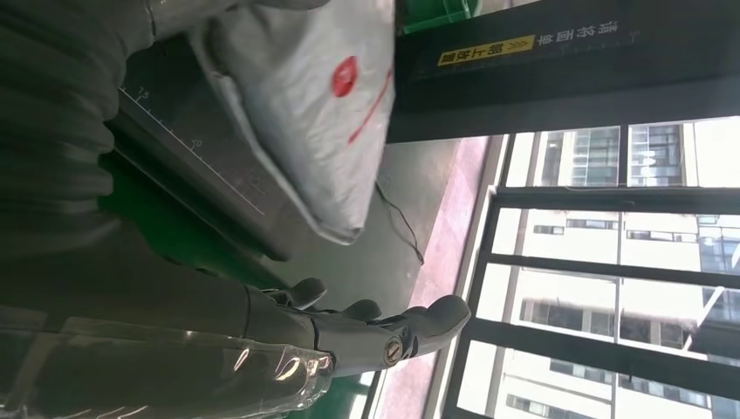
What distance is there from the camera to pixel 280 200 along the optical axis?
1.089 ft

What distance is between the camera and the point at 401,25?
50.8 cm
